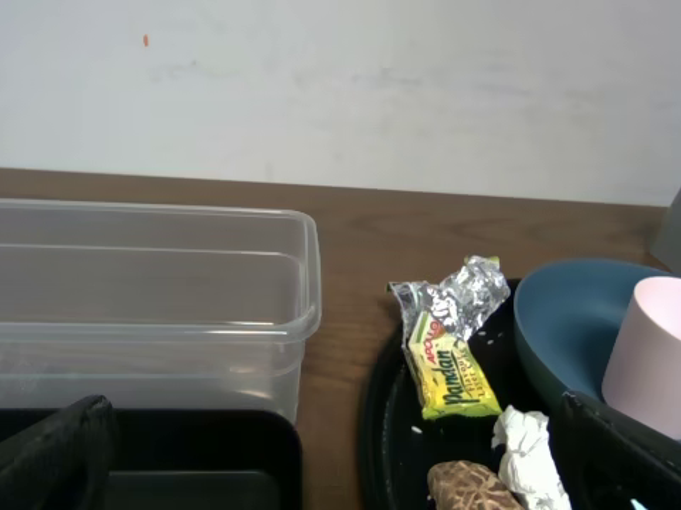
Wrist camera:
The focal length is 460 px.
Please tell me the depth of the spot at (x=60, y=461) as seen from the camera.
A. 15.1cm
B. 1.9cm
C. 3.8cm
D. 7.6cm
D. 7.6cm

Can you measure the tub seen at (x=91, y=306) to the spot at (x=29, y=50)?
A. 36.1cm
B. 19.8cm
A. 36.1cm

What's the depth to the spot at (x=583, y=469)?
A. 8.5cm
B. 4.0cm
A. 8.5cm

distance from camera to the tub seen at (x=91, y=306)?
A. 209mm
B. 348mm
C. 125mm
B. 348mm

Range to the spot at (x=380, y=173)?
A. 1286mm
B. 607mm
B. 607mm

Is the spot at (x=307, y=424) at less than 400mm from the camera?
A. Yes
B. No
A. Yes

